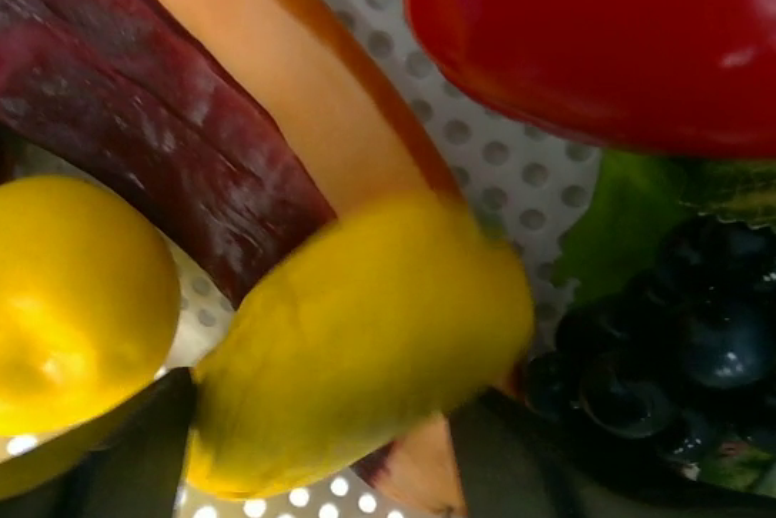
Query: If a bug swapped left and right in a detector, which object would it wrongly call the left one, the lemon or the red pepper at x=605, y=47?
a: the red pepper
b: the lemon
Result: a
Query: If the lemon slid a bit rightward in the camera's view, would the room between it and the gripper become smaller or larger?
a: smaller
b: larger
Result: a
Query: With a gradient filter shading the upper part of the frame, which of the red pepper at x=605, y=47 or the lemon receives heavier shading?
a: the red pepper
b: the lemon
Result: a
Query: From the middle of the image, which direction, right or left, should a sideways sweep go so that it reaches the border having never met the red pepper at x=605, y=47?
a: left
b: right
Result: a
